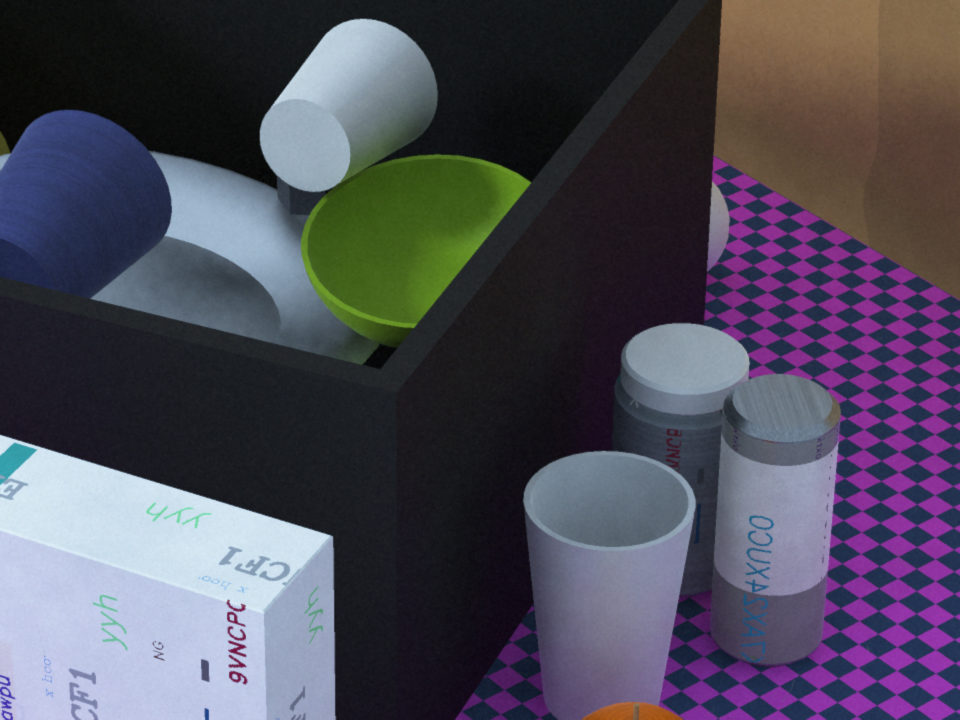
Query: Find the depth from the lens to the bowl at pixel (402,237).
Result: Roughly 1.78 m.
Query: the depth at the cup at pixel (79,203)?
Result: I'd estimate 1.66 m.
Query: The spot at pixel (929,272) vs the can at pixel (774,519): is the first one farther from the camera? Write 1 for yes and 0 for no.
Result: 1
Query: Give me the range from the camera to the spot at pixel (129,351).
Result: Close to 1.51 m.
